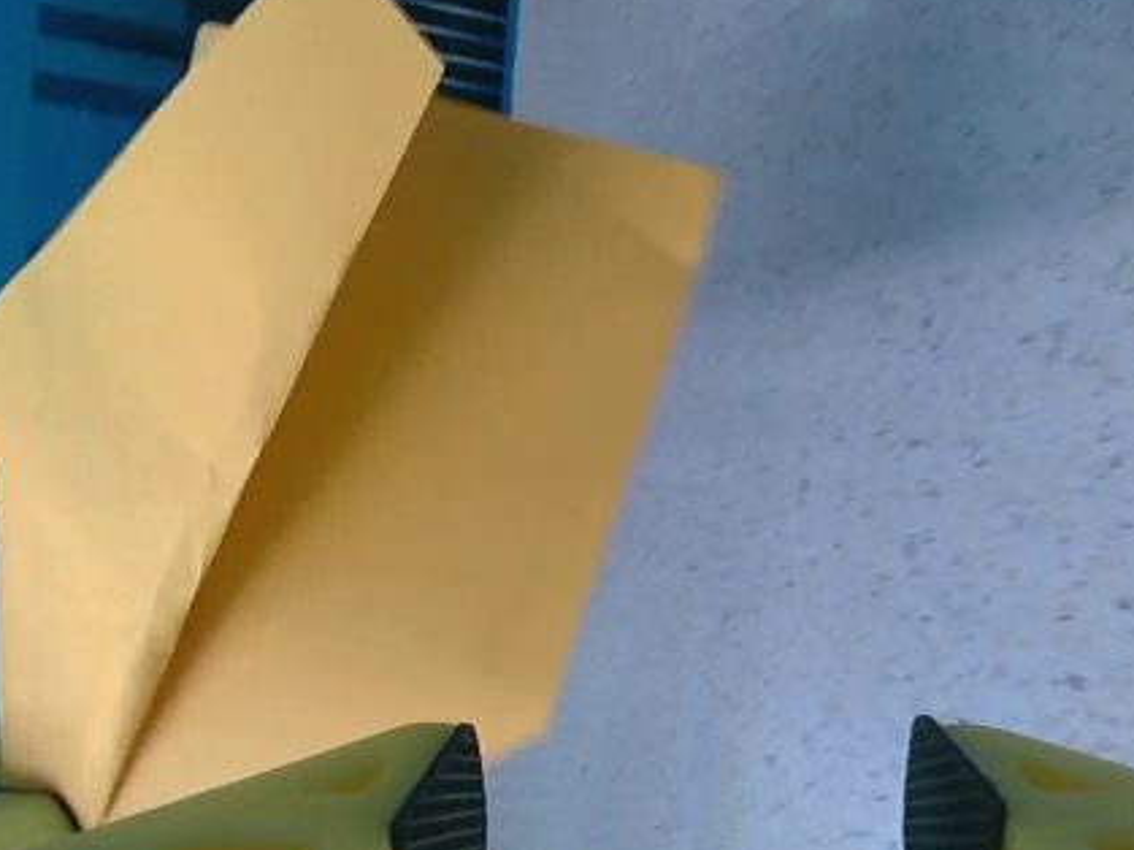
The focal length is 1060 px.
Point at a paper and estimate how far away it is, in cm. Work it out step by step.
Pixel: (385, 531)
Edges: (32, 263), (581, 615)
Apparent size = √((581 - 32)² + (615 - 263)²) = 652 px
Physical size ≈ 10.3 cm
Depth = focal length × physical size / apparent size = 1060 × 10.3 / 652 = 16.7 cm
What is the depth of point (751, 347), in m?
0.433
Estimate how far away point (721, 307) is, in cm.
45.9
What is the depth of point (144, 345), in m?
0.159
